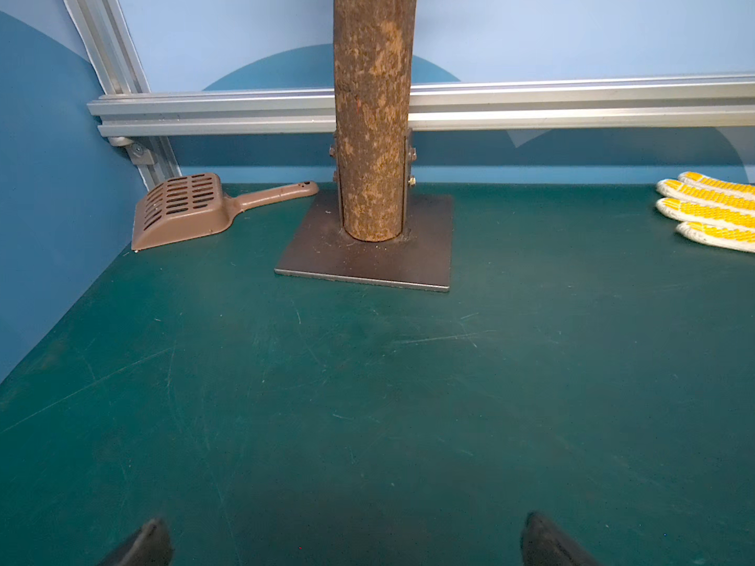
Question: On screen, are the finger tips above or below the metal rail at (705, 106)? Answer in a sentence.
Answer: In the camera image, the finger tips are below the metal rail at (705, 106).

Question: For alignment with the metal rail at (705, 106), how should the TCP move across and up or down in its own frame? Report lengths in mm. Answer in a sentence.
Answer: Aligning the claw with the metal rail at (705, 106) in the tool frame takes 311 millimeters to the right and 95 millimeters up.

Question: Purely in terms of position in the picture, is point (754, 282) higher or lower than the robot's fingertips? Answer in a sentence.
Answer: Point (754, 282) is higher in the picture.

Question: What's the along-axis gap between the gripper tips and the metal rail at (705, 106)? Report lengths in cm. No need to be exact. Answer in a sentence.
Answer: To be level with the metal rail at (705, 106), the gripper must still advance 28 centimeters.

